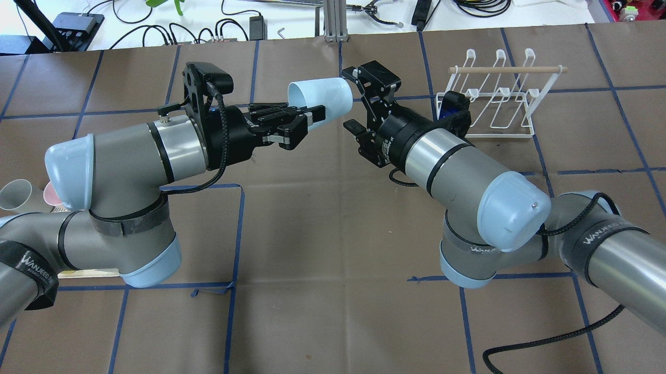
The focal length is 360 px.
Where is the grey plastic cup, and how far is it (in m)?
(15, 194), 0.862 m
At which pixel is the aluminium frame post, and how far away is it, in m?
(335, 30), 1.032 m
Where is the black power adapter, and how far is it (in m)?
(258, 27), 1.204 m
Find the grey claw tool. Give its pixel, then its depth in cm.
(371, 9), 122.1 cm
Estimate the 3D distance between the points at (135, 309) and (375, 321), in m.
0.52
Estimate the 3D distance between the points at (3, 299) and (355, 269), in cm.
57.5
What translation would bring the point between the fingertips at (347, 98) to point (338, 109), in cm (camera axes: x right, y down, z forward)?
-1.5, 1.9, -0.9
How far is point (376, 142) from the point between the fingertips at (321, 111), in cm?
11.0
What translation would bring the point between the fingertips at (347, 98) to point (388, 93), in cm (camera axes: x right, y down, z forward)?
5.0, 1.8, -9.8
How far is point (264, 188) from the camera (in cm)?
88.9
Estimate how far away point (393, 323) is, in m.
0.74
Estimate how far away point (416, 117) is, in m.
0.46
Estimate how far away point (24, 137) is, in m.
0.99
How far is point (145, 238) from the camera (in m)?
0.43
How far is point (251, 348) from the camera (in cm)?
74.2
